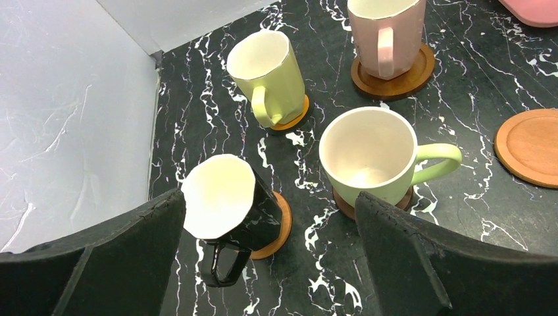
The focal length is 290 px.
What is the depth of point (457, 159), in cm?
23.8
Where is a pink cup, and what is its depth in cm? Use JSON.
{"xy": [386, 21], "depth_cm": 29.4}
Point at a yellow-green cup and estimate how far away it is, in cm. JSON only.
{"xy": [262, 66], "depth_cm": 35.1}
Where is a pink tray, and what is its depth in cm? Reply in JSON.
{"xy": [532, 16], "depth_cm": 35.6}
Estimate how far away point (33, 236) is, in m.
0.32
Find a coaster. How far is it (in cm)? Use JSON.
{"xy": [526, 143], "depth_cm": 29.2}
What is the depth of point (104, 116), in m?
0.48
